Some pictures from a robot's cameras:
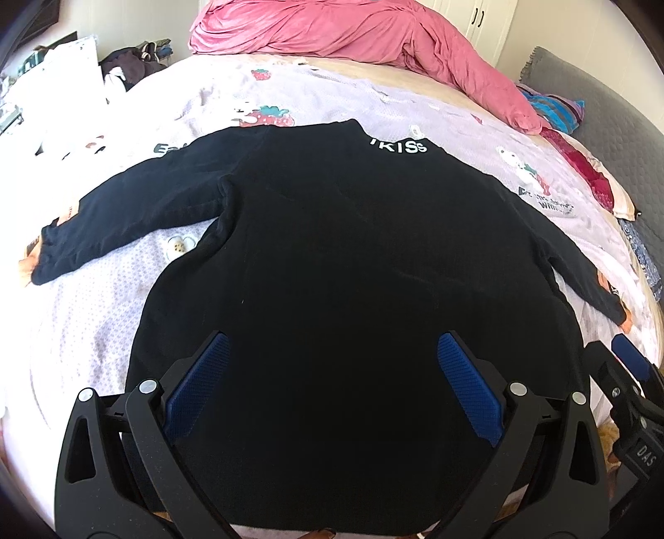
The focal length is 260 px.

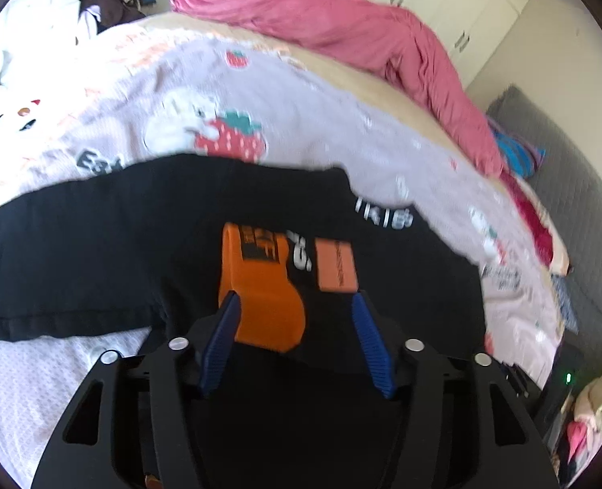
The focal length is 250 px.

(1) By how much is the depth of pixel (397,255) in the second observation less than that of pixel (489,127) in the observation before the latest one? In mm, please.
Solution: 277
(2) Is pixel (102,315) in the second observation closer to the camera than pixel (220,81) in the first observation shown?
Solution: yes
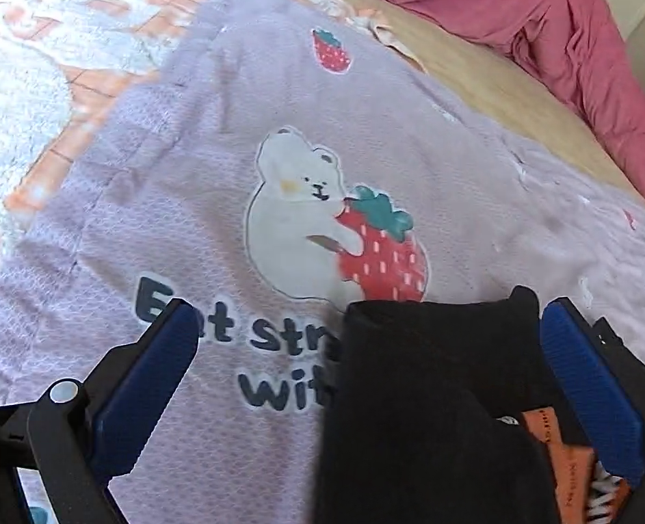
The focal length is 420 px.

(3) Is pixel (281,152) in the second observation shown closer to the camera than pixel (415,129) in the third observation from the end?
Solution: yes
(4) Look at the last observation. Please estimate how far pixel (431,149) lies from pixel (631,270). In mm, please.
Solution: 364
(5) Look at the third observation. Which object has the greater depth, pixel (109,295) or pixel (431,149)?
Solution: pixel (431,149)
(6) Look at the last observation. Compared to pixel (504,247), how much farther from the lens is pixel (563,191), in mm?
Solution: 163
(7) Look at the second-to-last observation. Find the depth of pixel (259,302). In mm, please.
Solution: 153
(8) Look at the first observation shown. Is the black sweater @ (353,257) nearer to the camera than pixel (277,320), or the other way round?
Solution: pixel (277,320)
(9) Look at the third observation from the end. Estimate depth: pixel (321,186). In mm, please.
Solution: 251
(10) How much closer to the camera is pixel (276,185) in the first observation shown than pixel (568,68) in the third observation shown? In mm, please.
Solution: 706
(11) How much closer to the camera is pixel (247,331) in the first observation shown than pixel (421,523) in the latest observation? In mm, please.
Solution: 23
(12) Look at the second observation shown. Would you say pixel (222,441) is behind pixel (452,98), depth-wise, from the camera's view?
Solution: no
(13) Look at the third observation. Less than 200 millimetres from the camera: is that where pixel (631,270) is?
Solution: no
